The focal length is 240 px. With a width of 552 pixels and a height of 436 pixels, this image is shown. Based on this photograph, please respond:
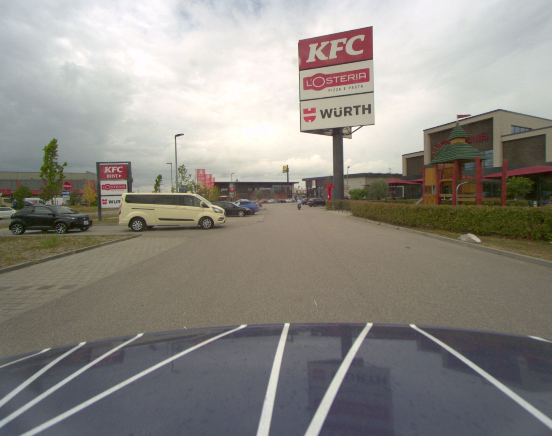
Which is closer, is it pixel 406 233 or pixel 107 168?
pixel 406 233

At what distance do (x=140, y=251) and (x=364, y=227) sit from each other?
33.4 feet

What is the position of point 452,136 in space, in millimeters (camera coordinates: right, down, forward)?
(9187, -4215, 11963)

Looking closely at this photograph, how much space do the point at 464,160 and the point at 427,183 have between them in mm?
2686

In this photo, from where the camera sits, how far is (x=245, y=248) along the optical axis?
849 cm

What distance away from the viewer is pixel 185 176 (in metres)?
27.9

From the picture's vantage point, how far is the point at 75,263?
7257mm

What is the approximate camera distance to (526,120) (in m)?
23.2

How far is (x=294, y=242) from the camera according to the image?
9.15 meters

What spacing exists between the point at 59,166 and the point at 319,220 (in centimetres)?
2237

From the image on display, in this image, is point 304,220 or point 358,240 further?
point 304,220

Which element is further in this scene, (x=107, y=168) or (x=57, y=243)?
(x=107, y=168)

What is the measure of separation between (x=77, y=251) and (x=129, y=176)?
11.1 metres

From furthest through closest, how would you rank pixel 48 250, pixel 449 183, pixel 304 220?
pixel 304 220 → pixel 449 183 → pixel 48 250

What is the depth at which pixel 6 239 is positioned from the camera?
1119cm

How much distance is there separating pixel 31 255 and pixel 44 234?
6353 mm

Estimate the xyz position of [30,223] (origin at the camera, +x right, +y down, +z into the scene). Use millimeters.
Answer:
(-11738, 234, 12409)

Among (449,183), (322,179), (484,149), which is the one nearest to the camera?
(449,183)

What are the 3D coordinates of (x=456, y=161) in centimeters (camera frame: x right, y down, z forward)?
(872, -271, 1122)

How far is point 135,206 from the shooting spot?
12.6m

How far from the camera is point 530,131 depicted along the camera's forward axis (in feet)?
65.2

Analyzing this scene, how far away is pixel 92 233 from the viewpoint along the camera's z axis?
13717 millimetres

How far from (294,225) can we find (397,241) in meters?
7.23
